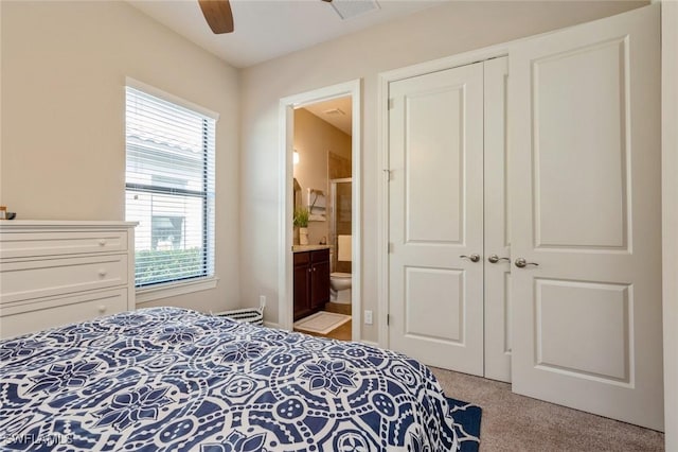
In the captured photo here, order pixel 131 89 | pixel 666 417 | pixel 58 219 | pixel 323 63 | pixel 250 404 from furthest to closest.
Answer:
pixel 323 63 → pixel 131 89 → pixel 58 219 → pixel 666 417 → pixel 250 404

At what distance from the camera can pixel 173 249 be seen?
2.91 meters

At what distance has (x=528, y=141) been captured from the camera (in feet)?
6.73

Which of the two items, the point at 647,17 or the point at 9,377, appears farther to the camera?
the point at 647,17

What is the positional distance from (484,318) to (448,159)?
1220 mm

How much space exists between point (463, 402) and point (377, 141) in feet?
6.69

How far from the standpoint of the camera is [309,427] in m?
0.71

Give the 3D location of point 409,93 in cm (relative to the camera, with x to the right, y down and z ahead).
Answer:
(58, -109, 259)

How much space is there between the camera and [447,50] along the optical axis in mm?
2482

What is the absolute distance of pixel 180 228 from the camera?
9.81 ft

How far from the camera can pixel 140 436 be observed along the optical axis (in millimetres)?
667

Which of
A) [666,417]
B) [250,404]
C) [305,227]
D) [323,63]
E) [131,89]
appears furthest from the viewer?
[305,227]

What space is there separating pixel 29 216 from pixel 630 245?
141 inches

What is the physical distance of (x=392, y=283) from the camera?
8.71 ft

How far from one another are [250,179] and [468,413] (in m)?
2.89

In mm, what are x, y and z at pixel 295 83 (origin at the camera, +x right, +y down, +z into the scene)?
(-449, -1455, 3209)

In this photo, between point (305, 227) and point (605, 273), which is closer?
point (605, 273)

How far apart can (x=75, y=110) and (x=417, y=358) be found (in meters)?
3.13

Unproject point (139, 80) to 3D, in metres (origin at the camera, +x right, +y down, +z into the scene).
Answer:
(-1.64, -1.20, 2.59)

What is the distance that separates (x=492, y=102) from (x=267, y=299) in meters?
2.75

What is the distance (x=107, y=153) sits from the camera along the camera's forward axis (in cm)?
238

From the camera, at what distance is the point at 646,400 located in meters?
1.73

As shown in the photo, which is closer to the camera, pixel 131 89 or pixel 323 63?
pixel 131 89
